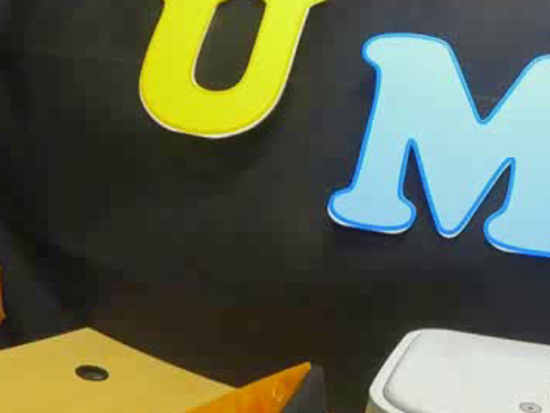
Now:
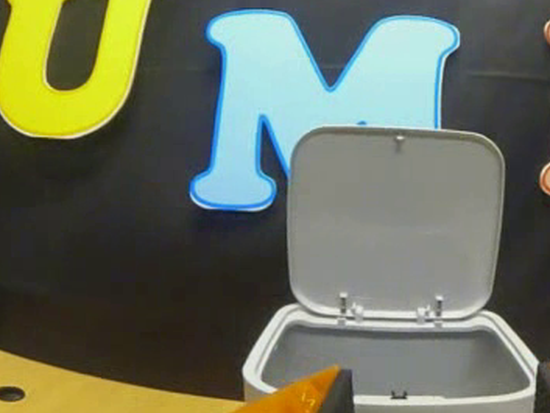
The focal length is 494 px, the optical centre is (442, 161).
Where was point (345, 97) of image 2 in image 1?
[496, 131]
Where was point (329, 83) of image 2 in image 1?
[481, 115]
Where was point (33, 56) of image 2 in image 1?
[183, 54]
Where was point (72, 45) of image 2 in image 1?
[224, 48]
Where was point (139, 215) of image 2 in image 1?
[276, 224]
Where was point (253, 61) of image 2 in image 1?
[406, 85]
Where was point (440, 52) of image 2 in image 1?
out of view
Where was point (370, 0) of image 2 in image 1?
[527, 36]
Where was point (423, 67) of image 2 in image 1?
out of view
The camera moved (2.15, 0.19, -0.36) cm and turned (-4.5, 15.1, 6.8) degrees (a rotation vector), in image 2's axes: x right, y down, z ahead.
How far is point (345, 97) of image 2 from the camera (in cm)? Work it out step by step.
Same point in image 1: (496, 131)
Lens distortion: too large to triangulate
Depth ~ 61.7 cm
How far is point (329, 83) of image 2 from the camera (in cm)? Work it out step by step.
Same point in image 1: (481, 115)
Lens distortion: too large to triangulate
Depth ~ 62.1 cm
